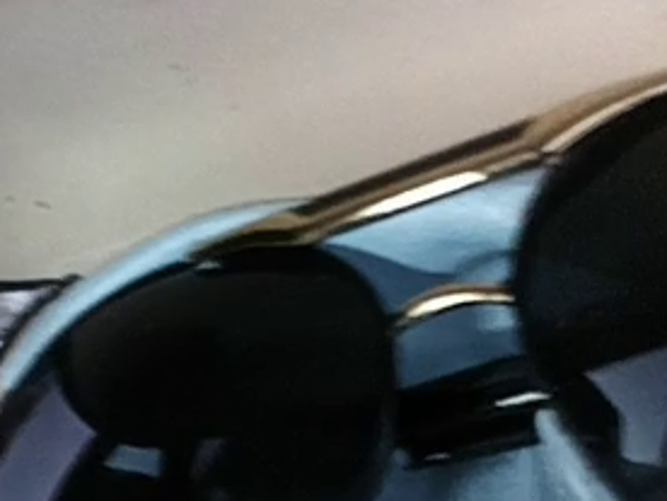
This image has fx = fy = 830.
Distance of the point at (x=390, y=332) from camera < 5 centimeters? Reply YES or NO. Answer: NO
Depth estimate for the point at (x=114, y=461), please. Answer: Approx. 8.2 centimeters
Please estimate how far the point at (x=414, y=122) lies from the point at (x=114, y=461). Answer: Approx. 4.7 centimeters
